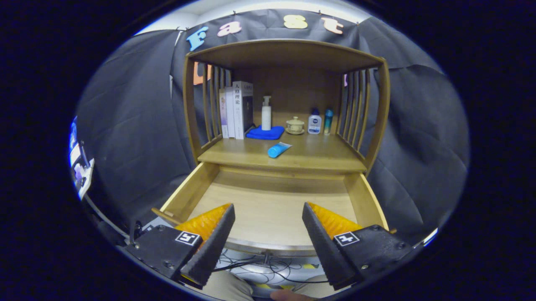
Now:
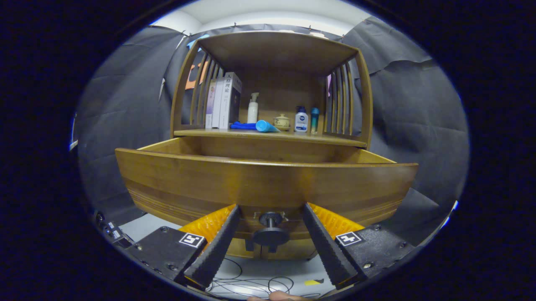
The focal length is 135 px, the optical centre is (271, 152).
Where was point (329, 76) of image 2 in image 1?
[346, 76]
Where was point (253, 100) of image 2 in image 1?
[265, 104]
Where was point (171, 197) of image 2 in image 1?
hidden
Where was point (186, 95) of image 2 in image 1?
[197, 90]
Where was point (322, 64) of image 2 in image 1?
[338, 67]
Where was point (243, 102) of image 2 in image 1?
[257, 105]
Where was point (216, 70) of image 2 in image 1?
[222, 76]
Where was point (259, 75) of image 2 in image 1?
[270, 74]
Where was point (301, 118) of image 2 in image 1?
[314, 121]
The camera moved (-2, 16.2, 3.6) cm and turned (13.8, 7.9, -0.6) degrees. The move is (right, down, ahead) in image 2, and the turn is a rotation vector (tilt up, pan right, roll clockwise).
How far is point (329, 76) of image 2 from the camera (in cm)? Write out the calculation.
In image 1: (346, 76)
Lens distortion: too large to triangulate
Estimated depth ≈ 52.8 cm
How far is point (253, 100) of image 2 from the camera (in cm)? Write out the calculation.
In image 1: (265, 104)
Lens distortion: too large to triangulate
Estimated depth ≈ 56.6 cm
